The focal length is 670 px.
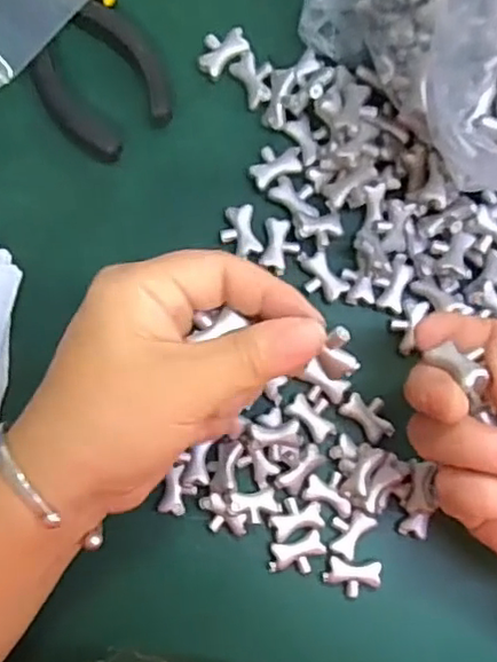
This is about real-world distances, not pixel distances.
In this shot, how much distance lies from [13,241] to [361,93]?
0.170m

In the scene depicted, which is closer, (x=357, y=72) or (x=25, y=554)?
(x=25, y=554)

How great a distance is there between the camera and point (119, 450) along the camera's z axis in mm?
213

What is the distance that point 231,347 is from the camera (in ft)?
0.750

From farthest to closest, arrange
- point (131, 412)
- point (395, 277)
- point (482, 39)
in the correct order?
point (395, 277) → point (482, 39) → point (131, 412)

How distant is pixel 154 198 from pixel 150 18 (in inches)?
3.28

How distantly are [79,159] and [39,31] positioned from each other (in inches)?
2.26

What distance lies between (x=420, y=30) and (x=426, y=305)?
11.0 centimetres

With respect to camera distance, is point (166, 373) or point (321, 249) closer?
point (166, 373)

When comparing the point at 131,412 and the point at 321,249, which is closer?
the point at 131,412

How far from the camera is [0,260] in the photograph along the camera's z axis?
30.8cm

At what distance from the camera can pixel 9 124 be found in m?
0.322

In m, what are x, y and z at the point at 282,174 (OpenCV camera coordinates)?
(0.014, -0.070, 0.324)

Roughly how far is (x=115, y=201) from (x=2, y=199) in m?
0.053

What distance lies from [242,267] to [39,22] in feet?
0.553

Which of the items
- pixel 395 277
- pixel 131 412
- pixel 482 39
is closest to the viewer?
pixel 131 412

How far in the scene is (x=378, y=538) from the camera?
302 millimetres

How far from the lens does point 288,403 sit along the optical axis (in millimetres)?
308

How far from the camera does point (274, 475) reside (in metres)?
0.301

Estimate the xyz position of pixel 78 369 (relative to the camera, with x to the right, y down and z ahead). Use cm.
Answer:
(-5.8, 1.3, 22.3)

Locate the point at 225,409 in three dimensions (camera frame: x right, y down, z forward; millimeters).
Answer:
(-9, 29, 239)

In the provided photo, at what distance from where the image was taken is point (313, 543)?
29.6 centimetres

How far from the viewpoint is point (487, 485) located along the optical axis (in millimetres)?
240
